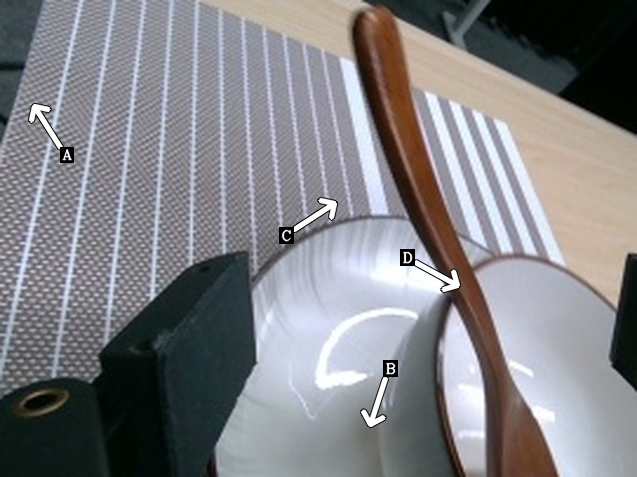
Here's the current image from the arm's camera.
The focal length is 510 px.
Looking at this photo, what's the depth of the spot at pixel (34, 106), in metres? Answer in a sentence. The depth is 0.210m.
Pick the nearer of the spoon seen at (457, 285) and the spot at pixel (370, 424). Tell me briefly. Closer: the spoon seen at (457, 285)
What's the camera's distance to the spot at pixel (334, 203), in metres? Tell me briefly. About 0.254m from the camera.
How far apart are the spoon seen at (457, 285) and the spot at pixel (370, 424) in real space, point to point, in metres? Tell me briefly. Roughly 0.081m.
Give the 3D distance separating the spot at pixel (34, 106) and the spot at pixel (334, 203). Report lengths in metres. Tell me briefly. Roughly 0.127m in a straight line.
